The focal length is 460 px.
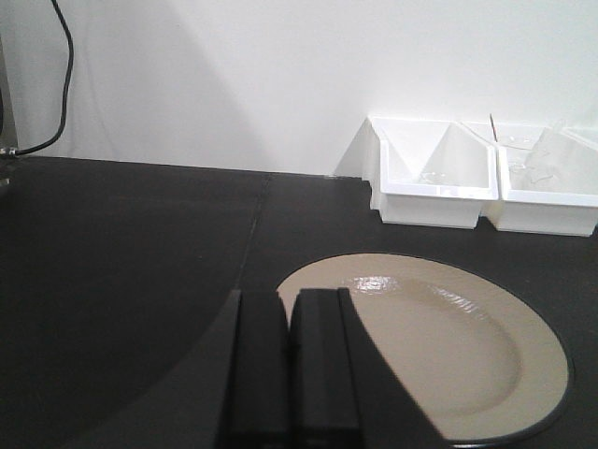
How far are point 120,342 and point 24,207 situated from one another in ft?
1.174

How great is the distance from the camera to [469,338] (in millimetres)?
374

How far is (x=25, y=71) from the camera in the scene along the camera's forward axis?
2.673 ft

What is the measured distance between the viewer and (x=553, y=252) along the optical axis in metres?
0.599

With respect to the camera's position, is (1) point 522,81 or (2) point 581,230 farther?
(1) point 522,81

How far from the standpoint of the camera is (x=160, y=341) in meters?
0.403

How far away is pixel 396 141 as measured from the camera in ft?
2.682

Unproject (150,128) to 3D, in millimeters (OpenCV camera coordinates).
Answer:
(-246, -139, 844)

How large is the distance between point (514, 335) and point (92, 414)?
318mm

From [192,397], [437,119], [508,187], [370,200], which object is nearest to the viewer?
[192,397]

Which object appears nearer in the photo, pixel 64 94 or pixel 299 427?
pixel 299 427

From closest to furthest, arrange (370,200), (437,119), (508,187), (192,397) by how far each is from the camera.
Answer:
(192,397) < (508,187) < (370,200) < (437,119)

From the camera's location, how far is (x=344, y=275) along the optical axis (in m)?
0.438

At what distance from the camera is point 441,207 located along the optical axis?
25.08 inches

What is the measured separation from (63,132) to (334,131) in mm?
495

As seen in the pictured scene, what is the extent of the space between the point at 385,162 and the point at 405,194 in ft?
0.170

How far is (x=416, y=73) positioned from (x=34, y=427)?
28.04 inches

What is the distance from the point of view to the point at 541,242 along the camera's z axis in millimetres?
622

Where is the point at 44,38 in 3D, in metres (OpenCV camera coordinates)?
(-0.409, -0.281, 0.792)

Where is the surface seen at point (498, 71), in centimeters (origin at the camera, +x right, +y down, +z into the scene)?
(35.1, -22.2, 77.7)

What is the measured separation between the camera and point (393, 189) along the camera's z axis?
61.8 cm

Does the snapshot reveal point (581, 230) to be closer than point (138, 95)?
Yes

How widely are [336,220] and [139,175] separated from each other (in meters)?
0.362
